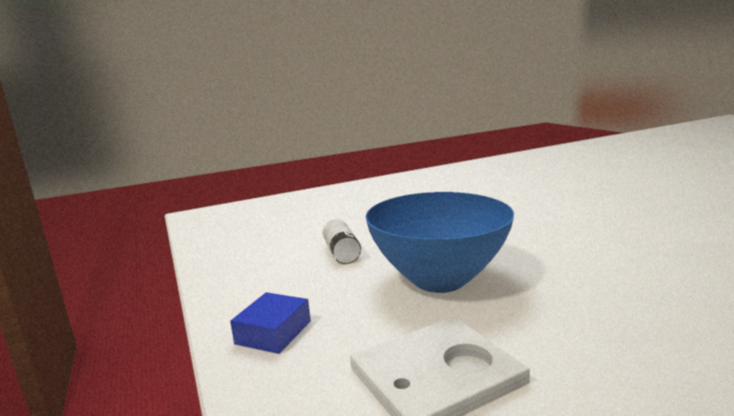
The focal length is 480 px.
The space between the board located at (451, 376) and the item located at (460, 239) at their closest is 3.2 cm.
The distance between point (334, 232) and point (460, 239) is 14.9 cm.
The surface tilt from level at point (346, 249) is 90 deg.
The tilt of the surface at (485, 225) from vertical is 28 deg.
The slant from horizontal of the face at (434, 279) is 52 deg.
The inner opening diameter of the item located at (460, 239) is 10.8 cm.
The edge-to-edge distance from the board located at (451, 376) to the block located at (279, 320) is 4.9 cm.
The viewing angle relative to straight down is 72 deg.
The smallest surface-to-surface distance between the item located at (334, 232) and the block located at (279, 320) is 8.6 cm.
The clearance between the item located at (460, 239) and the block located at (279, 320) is 6.3 cm.
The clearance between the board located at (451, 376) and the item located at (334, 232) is 13.1 cm.
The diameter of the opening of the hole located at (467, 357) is 2.7 cm.
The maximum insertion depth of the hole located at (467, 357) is 0.8 cm.
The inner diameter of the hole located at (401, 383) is 0.9 cm.
